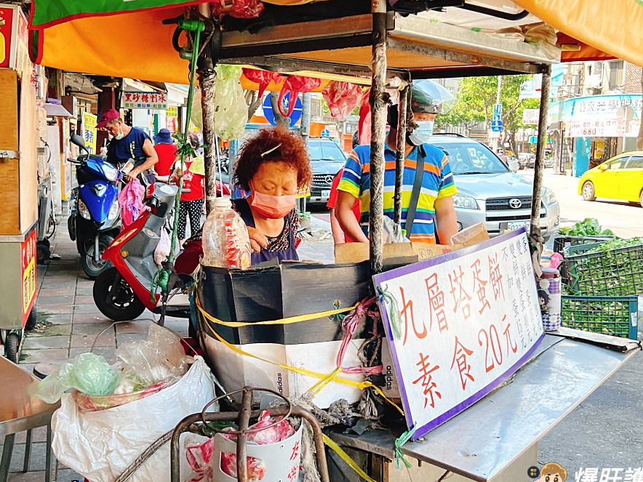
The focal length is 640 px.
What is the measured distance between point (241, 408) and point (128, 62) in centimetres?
211

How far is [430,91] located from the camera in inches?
165

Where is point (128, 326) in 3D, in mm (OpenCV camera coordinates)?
(-1856, 825, 6159)

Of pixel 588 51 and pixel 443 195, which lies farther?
pixel 443 195

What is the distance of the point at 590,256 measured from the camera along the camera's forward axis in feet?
16.8

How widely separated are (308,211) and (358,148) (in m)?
12.0

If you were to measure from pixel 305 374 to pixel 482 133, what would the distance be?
63804 millimetres

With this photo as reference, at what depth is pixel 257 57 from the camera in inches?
105

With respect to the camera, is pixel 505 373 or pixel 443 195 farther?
pixel 443 195

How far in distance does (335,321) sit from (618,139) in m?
33.6

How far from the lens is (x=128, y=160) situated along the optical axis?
8.68 metres

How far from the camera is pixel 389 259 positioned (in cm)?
222

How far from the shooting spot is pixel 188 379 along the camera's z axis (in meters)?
2.03

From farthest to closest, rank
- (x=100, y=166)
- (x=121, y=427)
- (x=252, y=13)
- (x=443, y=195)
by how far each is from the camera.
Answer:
1. (x=100, y=166)
2. (x=443, y=195)
3. (x=252, y=13)
4. (x=121, y=427)

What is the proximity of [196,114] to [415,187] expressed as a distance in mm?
1572

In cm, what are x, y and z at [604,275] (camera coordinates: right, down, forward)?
(225, 28, 508)

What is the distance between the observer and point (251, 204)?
10.1 feet

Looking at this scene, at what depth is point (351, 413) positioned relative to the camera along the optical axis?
206cm

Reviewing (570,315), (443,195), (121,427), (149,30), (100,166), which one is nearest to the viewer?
(121,427)

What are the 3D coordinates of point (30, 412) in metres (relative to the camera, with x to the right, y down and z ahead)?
(-0.91, 0.54, 2.01)

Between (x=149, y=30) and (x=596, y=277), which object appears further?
(x=596, y=277)

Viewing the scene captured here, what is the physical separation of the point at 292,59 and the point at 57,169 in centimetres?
1062

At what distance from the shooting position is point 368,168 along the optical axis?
3974mm
